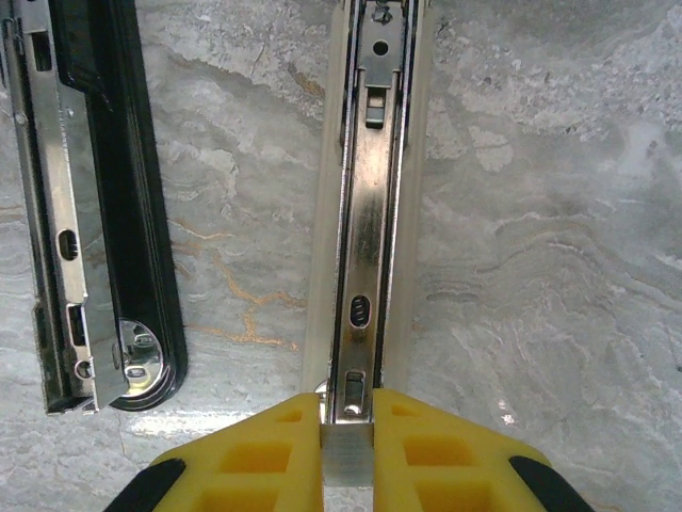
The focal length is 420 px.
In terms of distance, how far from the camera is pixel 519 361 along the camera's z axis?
142 millimetres

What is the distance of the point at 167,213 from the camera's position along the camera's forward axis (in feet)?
0.480

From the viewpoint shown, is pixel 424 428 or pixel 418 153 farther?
pixel 418 153

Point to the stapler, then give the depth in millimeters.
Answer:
(368, 213), 114 millimeters

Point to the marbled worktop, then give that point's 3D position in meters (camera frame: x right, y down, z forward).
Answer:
[554,267], at (0.071, 0.004, 0.138)

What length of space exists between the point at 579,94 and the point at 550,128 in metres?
0.014

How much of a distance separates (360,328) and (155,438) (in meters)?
0.099

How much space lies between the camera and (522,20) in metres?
0.131

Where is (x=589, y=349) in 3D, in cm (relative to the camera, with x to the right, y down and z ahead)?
(8.4, 3.1, 14.0)

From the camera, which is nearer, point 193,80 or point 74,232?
point 74,232

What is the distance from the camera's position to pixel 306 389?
0.149 metres

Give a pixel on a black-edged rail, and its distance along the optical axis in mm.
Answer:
(107, 213), 128 mm

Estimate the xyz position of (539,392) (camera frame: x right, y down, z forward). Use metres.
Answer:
(0.068, 0.047, 0.143)

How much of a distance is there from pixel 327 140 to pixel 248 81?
33 millimetres

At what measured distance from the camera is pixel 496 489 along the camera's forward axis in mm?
58

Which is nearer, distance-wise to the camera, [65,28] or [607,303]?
[65,28]

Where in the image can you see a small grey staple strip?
(347, 464)

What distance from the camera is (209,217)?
0.477 feet

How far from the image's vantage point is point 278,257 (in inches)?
5.71

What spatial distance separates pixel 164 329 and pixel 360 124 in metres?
0.095

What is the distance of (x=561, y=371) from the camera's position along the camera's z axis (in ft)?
0.464
